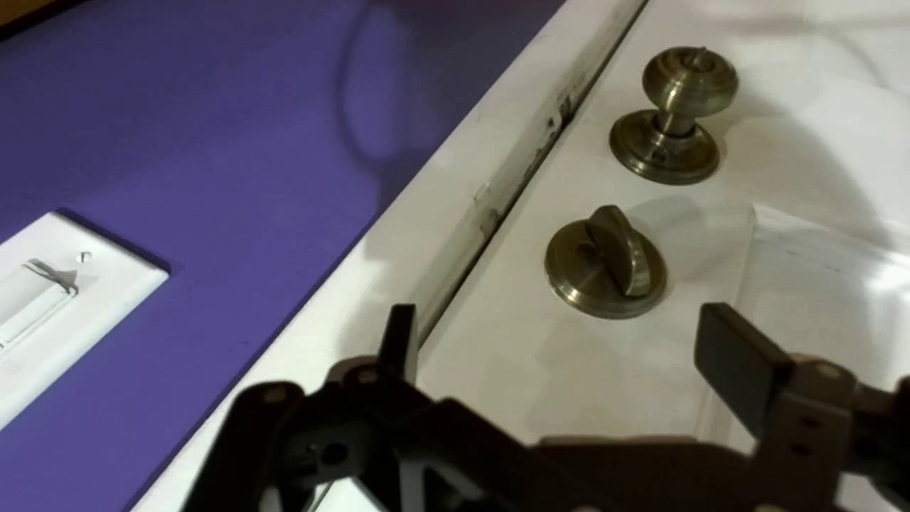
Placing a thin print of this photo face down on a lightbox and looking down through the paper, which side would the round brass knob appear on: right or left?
Left.
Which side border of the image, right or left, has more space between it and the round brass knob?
Left.
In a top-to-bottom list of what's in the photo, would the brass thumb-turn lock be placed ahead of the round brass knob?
No.
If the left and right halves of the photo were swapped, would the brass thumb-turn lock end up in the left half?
Yes.
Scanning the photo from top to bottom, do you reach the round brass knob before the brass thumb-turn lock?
Yes.
